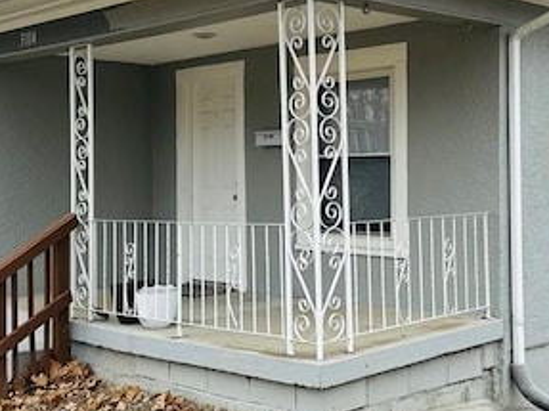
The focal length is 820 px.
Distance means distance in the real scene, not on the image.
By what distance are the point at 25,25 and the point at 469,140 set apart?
3721 millimetres

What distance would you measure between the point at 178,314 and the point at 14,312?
5.05 feet

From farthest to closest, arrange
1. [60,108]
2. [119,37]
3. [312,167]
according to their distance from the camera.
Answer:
[60,108]
[119,37]
[312,167]

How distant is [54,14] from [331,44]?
262 centimetres

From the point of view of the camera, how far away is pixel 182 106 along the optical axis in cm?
853

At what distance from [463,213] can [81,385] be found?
3.10 meters

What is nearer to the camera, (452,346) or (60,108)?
(452,346)

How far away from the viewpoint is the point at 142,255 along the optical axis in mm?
8915

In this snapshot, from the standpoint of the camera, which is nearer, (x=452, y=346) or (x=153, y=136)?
(x=452, y=346)

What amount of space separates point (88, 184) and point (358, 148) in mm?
2196

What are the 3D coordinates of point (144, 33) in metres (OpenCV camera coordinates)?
(-0.94, -1.26, 6.11)

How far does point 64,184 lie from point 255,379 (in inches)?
151

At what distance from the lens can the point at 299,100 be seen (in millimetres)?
5090

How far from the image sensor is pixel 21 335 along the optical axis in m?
6.24

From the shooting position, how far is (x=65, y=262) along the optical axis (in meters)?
6.57

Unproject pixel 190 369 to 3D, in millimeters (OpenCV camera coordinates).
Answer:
(-543, 1080, 5561)

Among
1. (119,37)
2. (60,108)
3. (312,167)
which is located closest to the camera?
(312,167)

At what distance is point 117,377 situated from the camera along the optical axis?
617 centimetres

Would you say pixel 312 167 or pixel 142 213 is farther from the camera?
pixel 142 213

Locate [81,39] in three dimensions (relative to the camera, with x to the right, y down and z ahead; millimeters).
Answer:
(-1466, -1280, 6482)

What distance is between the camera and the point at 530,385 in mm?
6077

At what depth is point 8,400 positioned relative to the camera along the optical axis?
6.16m

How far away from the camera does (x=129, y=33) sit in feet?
20.1
